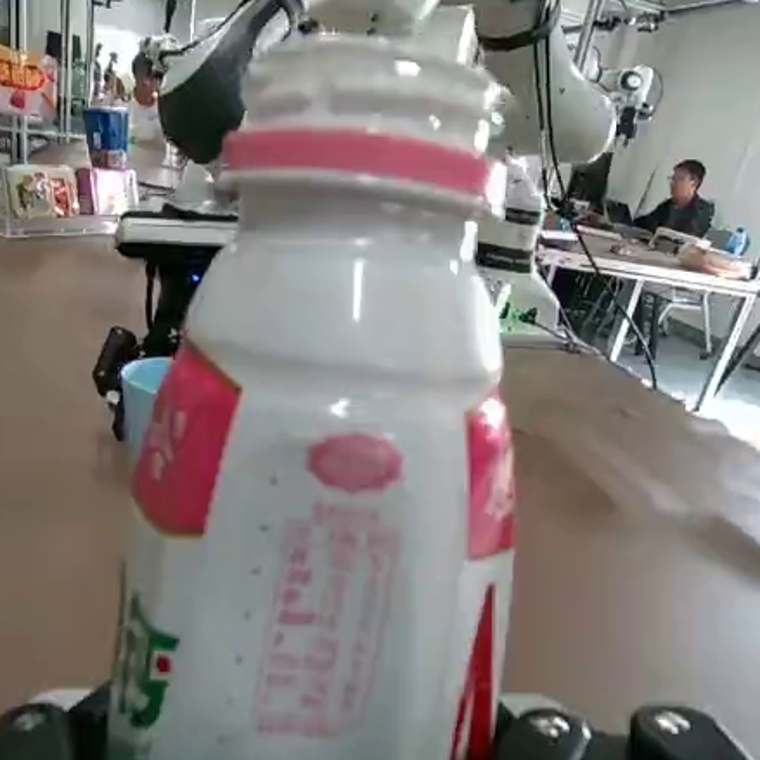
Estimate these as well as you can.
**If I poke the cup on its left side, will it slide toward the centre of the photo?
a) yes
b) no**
a) yes

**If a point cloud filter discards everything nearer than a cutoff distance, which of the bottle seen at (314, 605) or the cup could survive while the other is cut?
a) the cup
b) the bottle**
a) the cup

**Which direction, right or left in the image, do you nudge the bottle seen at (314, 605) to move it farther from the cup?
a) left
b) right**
b) right

